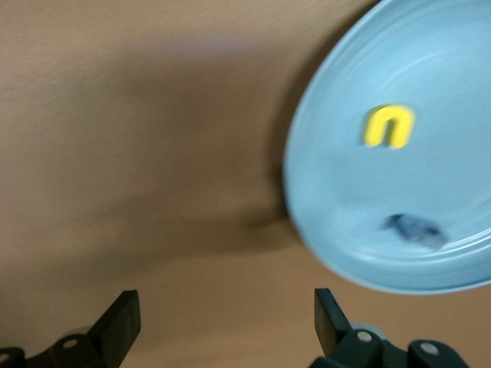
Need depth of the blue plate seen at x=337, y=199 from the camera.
About 0.195 meters
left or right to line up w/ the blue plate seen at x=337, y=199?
Right
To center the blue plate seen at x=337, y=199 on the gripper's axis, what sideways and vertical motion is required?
Right: 0.071 meters and up: 0.046 meters
